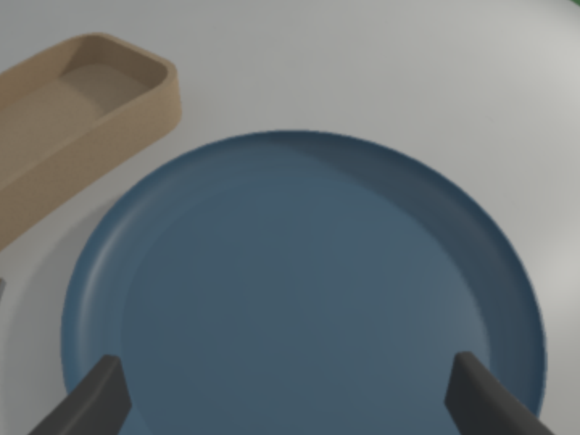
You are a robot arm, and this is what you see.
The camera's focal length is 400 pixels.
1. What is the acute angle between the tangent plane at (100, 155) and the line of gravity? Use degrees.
about 0°
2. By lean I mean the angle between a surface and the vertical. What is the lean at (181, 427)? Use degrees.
about 90°
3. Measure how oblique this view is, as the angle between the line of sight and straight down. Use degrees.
about 41°
